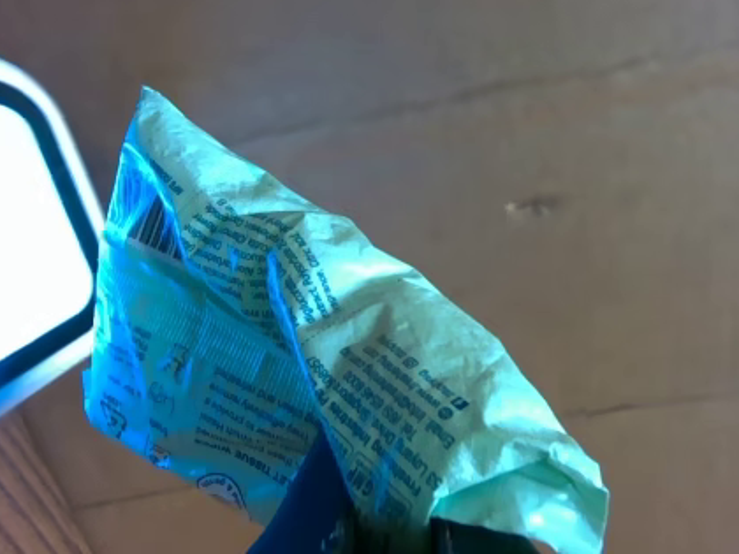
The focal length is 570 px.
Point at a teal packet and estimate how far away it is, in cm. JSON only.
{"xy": [282, 340], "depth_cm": 9.3}
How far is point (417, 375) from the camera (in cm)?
7.7
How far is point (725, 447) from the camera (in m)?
0.247
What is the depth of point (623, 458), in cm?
25.1
